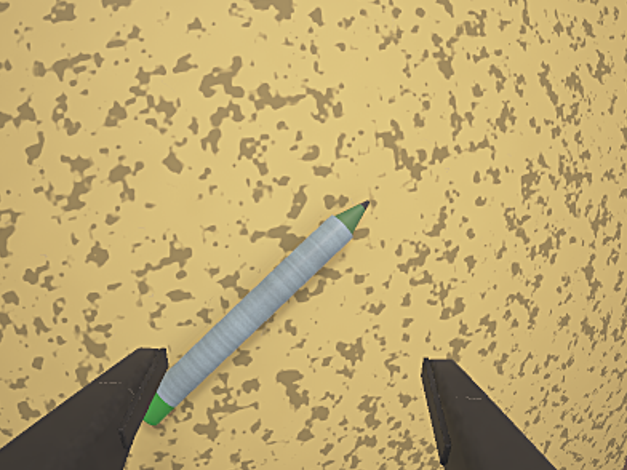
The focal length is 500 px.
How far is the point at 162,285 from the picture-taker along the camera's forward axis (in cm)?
20.1

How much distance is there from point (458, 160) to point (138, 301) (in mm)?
163

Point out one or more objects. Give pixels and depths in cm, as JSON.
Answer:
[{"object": "marker", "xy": [253, 310], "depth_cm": 20.4}]

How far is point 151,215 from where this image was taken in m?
0.19

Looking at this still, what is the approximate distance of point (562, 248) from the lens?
0.921ft

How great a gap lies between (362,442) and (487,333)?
9.4cm

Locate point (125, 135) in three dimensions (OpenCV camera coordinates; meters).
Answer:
(-0.073, -0.039, 0.184)

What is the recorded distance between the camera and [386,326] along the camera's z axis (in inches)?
9.64

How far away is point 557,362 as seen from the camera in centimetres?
30.2

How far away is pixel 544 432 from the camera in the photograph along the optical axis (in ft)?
1.04

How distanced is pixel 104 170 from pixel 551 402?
311 mm

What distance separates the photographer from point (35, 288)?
182 millimetres

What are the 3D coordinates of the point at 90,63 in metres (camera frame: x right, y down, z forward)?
(-0.086, -0.066, 0.173)

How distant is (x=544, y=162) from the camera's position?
0.859 ft

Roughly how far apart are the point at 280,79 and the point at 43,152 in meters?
0.10
